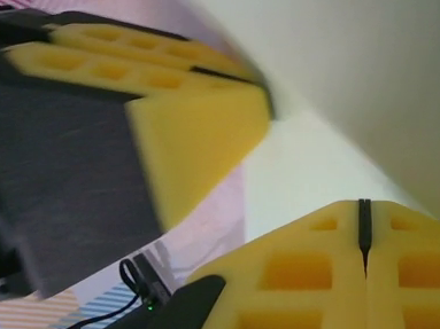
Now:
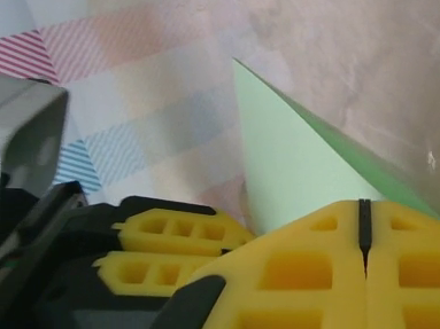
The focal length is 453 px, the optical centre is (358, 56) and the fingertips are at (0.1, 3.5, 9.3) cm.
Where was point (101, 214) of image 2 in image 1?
[28, 16]
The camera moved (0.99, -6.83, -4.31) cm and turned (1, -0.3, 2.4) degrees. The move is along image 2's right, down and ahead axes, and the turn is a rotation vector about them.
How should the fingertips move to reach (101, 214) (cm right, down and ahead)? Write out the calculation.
Same point in image 1: (28, 16)
Lens distortion: small
Without the rotation = (28, 16) rotated by (-1, 0.3, -2.4) degrees = (31, 38)
Parallax in y = 38 - 214 = -176 px
Pixels from centre = 38 - 56 = -18 px
Depth = (focal length · move down - pixels from centre · move ahead) / parallax = (453 · (-6.83) - (-18) · (-4.31)) / (-176) = (-3093.99 - 77.58) / (-176) = -3171.57 / (-176) = 18.0 cm
Right of the camera ≈ -10.3 cm
Down from the camera ≈ 6.4 cm
Offset = (right, down, depth) - fingertips = (-10.3, 6.4, 18.0) - (0.1, 3.5, 9.3) = (-10.4, 2.9, 8.7) cm
Between the fingers? no
